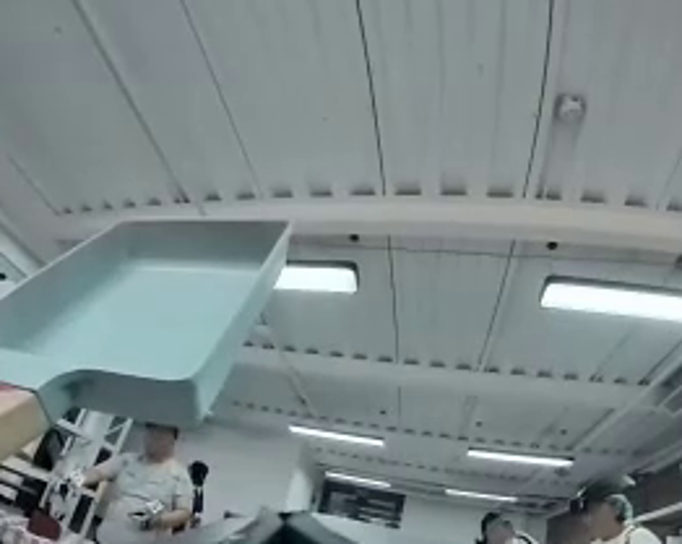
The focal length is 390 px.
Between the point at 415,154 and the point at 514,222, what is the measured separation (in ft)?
1.974

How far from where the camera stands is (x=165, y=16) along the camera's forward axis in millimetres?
1578

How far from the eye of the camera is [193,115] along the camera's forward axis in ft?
6.595

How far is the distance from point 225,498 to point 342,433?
2024 mm

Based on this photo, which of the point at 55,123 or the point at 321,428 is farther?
the point at 321,428

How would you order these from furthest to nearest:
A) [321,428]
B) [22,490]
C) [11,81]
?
[321,428] > [22,490] > [11,81]

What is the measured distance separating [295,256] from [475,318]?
1445 millimetres

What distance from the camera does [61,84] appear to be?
1906mm

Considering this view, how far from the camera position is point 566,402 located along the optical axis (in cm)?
340.6

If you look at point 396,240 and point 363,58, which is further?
point 396,240

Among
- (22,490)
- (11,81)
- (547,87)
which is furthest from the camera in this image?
(22,490)

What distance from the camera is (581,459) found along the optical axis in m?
4.530

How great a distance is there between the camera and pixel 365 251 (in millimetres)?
2623

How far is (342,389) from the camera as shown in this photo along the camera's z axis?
4.529 m

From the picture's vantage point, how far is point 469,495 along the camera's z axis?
5095 mm

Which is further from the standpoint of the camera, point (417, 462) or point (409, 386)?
point (417, 462)

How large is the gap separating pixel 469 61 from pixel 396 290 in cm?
167.8

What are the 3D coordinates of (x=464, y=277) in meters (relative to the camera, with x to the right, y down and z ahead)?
(0.831, 0.026, 2.627)

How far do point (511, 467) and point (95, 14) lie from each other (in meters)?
6.428

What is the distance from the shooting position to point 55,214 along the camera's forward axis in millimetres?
2944

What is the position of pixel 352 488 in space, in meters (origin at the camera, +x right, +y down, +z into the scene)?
(0.238, 3.172, 5.277)

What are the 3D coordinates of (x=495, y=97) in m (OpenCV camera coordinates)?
(0.687, -0.771, 1.662)

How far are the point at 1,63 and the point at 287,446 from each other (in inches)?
208.84
